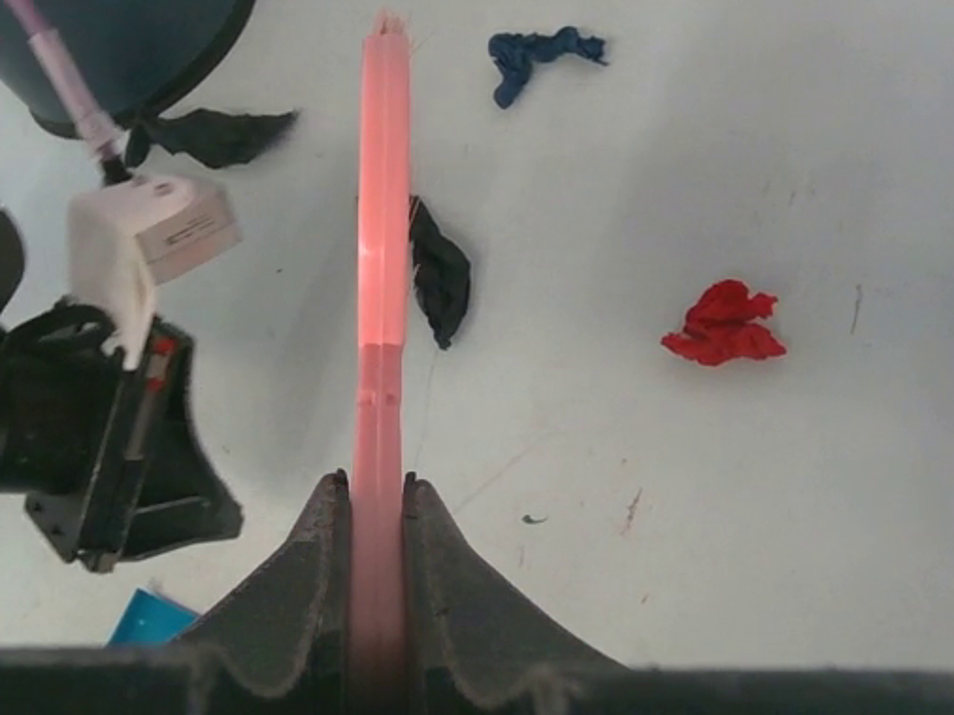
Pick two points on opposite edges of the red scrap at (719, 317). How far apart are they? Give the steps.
Physical size ~ 3.9 cm
Endpoints: (716, 283), (725, 362)
Size in pixels = sqrt((725 - 716)**2 + (362 - 283)**2) = 80 px
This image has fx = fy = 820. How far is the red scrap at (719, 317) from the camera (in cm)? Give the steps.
Distance from the camera = focal length * physical size / size in pixels = 820 * 3.9 / 80 = 40.0 cm
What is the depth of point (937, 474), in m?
0.336
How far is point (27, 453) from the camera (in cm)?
29.1
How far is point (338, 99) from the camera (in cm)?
56.5
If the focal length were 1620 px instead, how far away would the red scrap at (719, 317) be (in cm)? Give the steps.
Distance from the camera = focal length * physical size / size in pixels = 1620 * 3.9 / 80 = 79.0 cm
